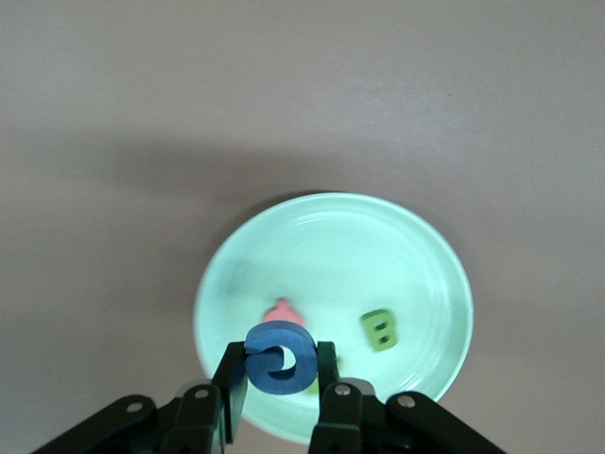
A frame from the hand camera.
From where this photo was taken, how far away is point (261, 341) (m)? 0.149 meters
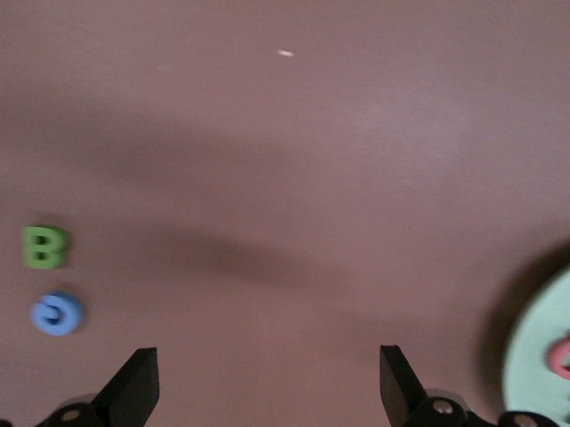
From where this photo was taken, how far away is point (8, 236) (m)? 0.276 meters
